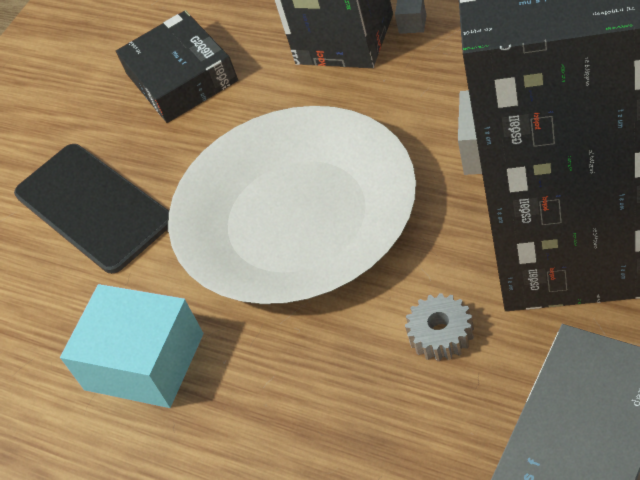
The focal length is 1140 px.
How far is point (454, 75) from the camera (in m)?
0.926
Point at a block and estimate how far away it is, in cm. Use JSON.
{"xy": [133, 345], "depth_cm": 77.3}
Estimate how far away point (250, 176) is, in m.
0.899
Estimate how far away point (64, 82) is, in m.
1.029
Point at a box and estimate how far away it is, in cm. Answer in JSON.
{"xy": [177, 66], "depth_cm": 96.2}
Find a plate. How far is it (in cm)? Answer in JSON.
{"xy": [291, 204], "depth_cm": 87.4}
